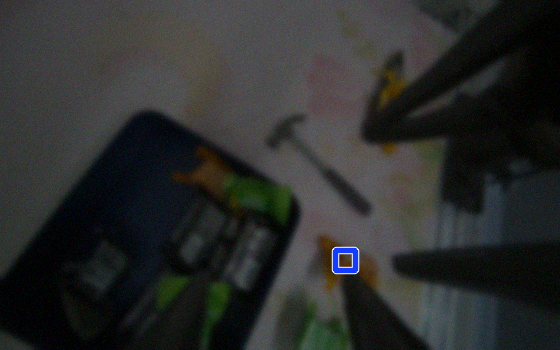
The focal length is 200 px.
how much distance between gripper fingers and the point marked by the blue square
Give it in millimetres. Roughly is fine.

The separation between the fingertips and the point marked by the blue square measures 163 millimeters.

